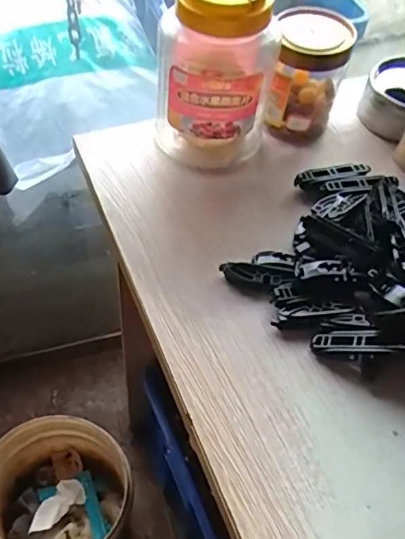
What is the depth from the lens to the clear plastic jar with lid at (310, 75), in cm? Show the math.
Opposite edges: (318, 7), (300, 144)
Actual size across the line of sight ≈ 14.9 cm
Apparent size = √((318 − 300)² + (144 − 7)²) = 138 px
Focal length ≈ 530 px
Depth = focal length × actual size / apparent size = 530 × 14.9 / 138 = 57.2 cm
